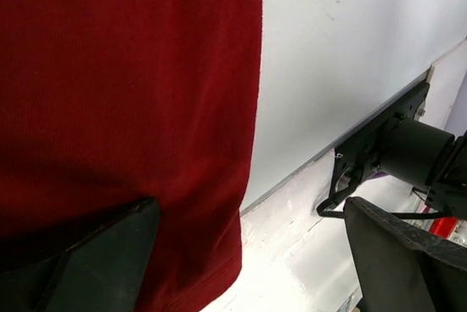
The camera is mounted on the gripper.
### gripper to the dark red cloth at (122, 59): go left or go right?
left

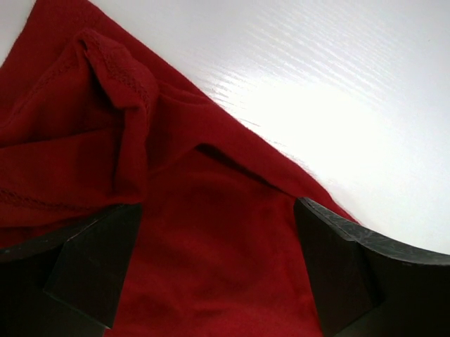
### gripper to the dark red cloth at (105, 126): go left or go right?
left

